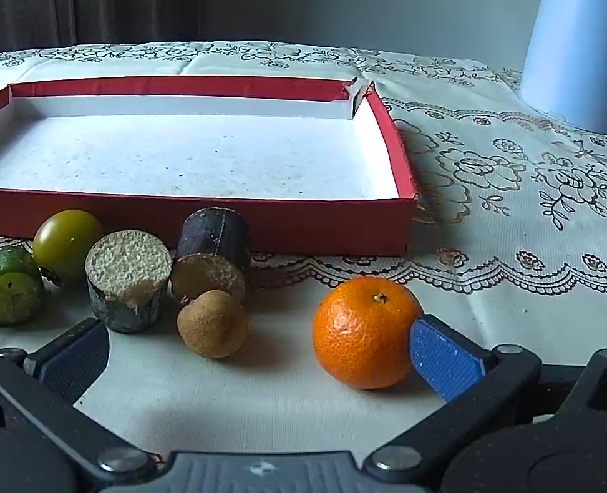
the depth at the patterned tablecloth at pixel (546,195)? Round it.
32 cm
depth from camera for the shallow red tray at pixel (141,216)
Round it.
22 cm
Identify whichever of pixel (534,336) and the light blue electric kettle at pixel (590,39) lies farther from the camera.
The light blue electric kettle at pixel (590,39)
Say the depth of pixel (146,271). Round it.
18 cm
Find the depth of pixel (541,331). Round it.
20 cm
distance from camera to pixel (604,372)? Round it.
8 cm
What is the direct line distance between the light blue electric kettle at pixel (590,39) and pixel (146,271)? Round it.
52 cm
